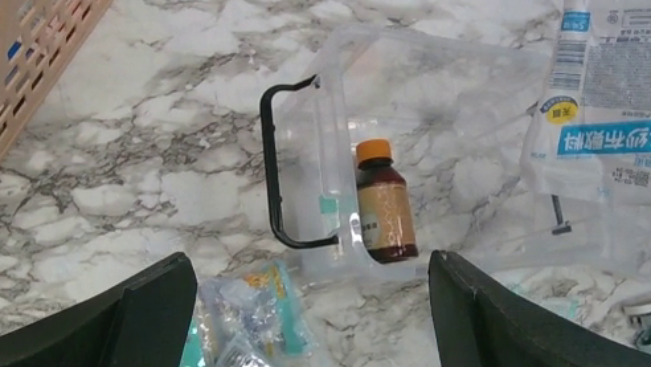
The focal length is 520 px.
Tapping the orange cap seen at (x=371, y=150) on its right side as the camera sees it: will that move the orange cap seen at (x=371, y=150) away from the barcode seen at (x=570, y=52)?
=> Yes.
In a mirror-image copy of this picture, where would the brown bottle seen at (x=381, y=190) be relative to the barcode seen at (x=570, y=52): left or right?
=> Right.
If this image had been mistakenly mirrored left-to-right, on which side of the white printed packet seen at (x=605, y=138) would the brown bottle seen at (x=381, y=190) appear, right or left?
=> Right.
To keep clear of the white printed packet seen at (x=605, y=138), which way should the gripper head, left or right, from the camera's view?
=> Left.
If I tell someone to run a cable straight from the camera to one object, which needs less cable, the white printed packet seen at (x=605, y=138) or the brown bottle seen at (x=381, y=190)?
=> The white printed packet.
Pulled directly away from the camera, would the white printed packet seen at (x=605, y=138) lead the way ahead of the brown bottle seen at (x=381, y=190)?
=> No.
